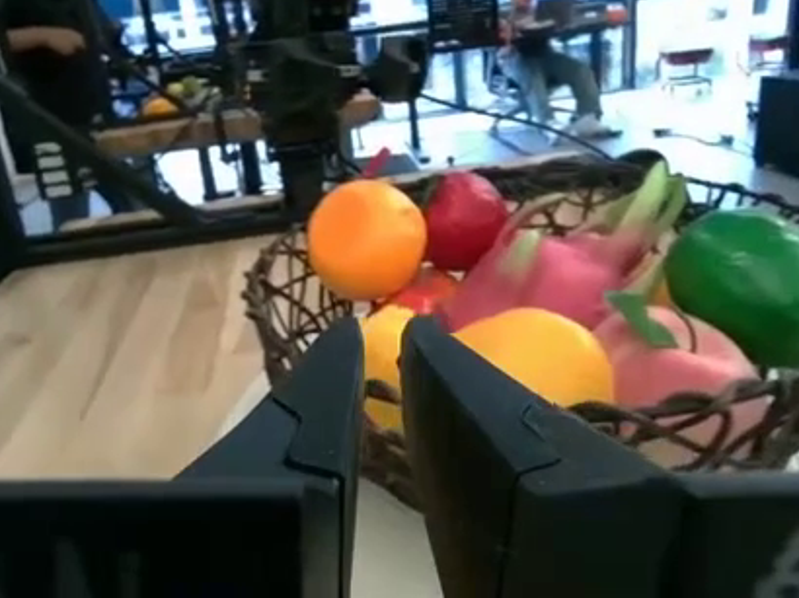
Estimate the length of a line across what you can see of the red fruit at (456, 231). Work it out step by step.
Real size ≈ 6.6 cm
Endpoints: (439, 267), (483, 178)
Apparent size = √((483 - 439)² + (267 - 178)²) = 99 px
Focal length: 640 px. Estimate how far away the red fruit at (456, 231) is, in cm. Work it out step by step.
Distance = focal length × real size / apparent size = 640 × 6.6 / 99 = 42.7 cm
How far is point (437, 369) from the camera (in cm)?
8.8
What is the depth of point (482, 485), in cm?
7.5
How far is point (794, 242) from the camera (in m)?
0.28
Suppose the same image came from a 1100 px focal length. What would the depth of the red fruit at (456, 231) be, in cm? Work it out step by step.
Distance = focal length × real size / apparent size = 1100 × 6.6 / 99 = 73.3 cm
